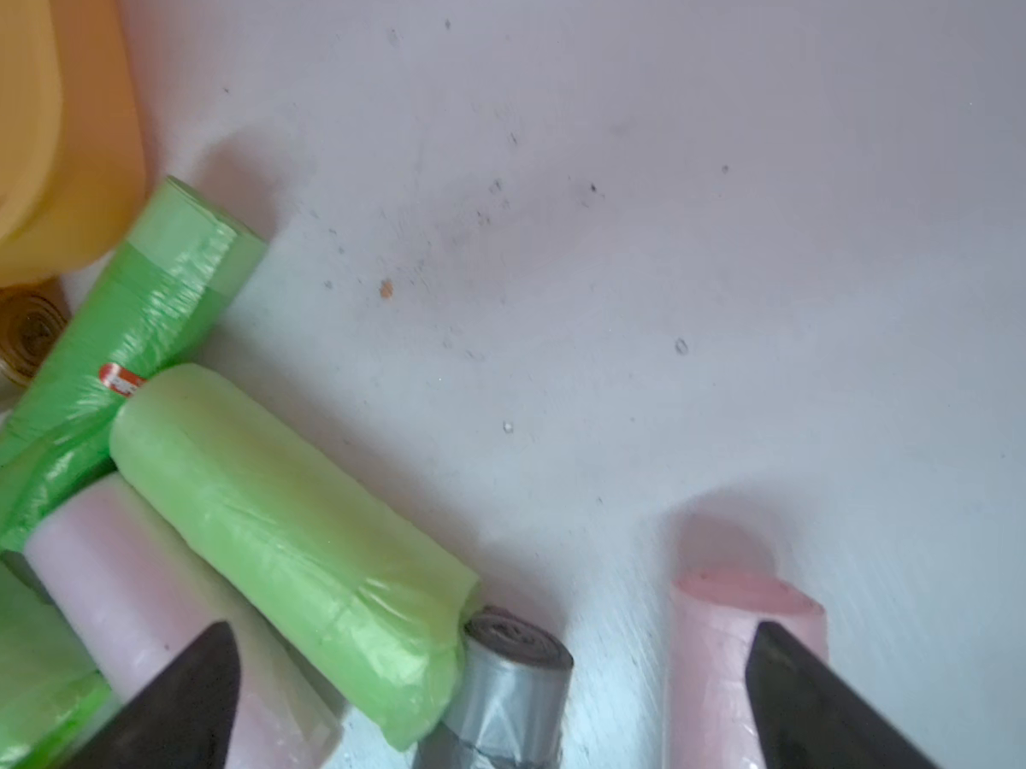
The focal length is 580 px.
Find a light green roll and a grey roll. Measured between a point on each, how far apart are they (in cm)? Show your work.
Light green roll: pixel (357, 586), depth ≈ 19.9 cm
Grey roll: pixel (488, 760), depth ≈ 19.4 cm
Difference across the image ≈ 7.0 cm
Depth difference = 19.9 - 19.4 = 0.5 cm
Straight-line distance = √(difference across the image² + depth difference²) = √(7.0² + 0.5²) = 7.0 cm
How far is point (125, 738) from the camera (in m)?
0.07
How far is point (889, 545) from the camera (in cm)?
22.2
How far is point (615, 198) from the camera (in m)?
0.25
